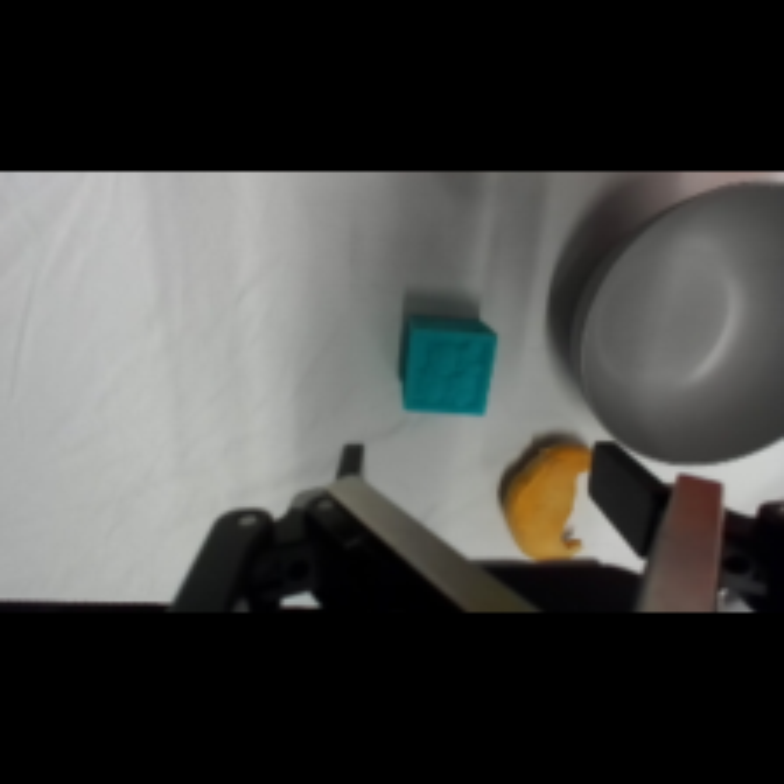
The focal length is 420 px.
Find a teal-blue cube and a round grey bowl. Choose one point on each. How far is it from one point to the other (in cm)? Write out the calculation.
Teal-blue cube: pixel (446, 362), depth ≈ 27.5 cm
Round grey bowl: pixel (680, 337), depth ≈ 32.4 cm
Offset across the image ≈ 18.7 cm
Depth offset = 32.4 - 27.5 = 4.9 cm
Distance = √(offset across the image² + depth offset²) = √(18.7² + 4.9²) = 19.3 cm
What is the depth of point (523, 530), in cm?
34.6
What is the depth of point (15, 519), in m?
0.366
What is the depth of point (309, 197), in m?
0.288
